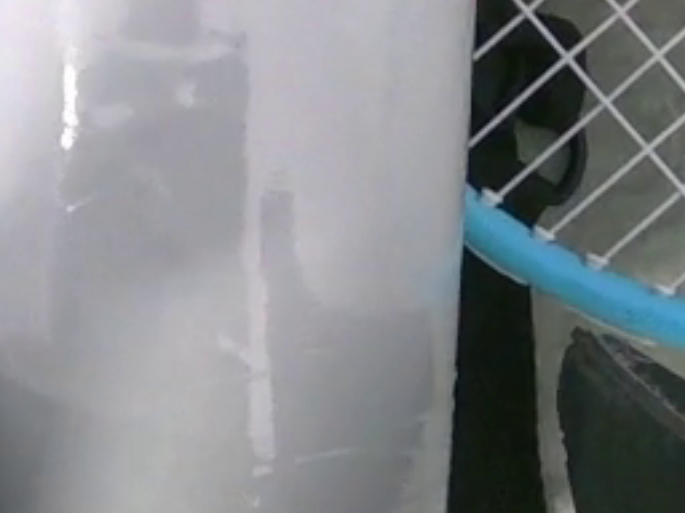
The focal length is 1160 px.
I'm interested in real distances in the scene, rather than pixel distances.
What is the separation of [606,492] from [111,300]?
0.187 ft

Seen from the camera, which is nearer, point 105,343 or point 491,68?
point 105,343

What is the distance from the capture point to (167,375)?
0.379 ft

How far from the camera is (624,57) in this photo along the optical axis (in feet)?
0.651

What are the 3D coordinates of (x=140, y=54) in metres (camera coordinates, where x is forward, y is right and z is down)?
(0.112, -0.020, -0.020)

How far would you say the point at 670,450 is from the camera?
0.344 feet

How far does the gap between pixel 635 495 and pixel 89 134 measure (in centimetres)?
6.5

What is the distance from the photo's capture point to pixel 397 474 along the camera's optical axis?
12.4cm

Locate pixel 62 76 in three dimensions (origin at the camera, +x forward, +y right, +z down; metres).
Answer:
(0.115, -0.028, -0.018)

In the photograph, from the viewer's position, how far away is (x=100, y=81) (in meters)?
0.113

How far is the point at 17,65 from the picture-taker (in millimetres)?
117

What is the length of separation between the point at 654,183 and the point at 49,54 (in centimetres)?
12.3

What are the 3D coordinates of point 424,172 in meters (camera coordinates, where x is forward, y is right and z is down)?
(0.122, 0.008, -0.009)

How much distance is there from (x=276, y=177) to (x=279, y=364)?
0.061ft

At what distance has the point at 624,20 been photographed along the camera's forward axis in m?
0.197

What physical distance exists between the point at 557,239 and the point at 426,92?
0.097 metres

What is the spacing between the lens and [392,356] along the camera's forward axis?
0.399 ft

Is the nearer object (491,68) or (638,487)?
(638,487)

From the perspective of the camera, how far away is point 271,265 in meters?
0.115
